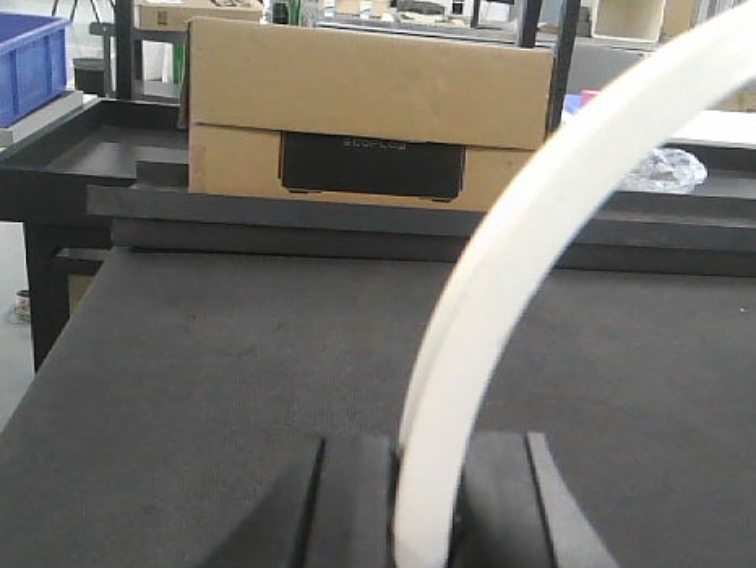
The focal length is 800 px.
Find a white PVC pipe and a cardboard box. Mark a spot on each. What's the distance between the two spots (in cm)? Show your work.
White PVC pipe: pixel (573, 174), depth ≈ 9.2 cm
Cardboard box: pixel (370, 117), depth ≈ 100.1 cm
Difference in the image plane ≈ 18.0 cm
Depth difference = 100.1 − 9.2 = 90.9 cm
Total distance = √(difference in the image plane² + depth difference²) = √(18.0² + 90.9²) = 92.7 cm
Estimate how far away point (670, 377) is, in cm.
83.8
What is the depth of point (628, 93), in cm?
9.3
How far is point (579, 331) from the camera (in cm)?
91.5
